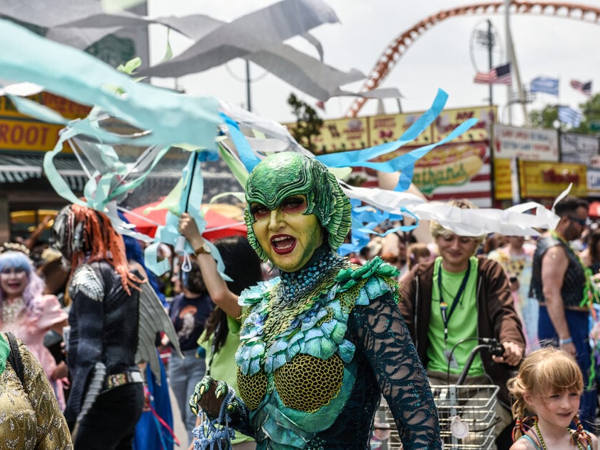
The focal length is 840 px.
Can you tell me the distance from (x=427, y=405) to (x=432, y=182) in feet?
78.4

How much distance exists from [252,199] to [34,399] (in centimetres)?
93

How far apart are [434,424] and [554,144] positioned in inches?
1331

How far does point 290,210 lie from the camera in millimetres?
2517

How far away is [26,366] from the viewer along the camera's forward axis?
2.62 metres

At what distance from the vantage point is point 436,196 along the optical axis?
93.5 ft

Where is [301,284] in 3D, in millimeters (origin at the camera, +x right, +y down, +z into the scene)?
(4, 187, 2602)

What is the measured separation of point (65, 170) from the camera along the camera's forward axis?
17493 millimetres

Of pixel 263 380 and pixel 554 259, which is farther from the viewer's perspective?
pixel 554 259

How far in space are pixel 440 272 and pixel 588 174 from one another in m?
35.1

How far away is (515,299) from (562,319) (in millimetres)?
2746

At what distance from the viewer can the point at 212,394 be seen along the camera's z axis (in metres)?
2.57

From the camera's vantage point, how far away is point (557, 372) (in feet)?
11.4

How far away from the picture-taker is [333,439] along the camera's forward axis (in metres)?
2.42

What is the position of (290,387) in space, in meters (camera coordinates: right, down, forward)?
(-0.03, 0.47, 2.43)

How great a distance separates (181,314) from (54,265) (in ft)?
5.17

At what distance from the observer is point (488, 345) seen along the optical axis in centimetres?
430

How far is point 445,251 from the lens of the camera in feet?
16.2

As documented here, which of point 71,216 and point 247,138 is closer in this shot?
point 247,138

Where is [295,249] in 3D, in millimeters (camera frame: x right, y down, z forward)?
(-13, 74, 2518)

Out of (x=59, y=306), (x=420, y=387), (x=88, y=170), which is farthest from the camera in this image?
(x=59, y=306)

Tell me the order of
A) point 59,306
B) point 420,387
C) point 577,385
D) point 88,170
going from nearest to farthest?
point 420,387
point 577,385
point 88,170
point 59,306

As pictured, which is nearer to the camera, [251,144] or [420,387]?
[420,387]
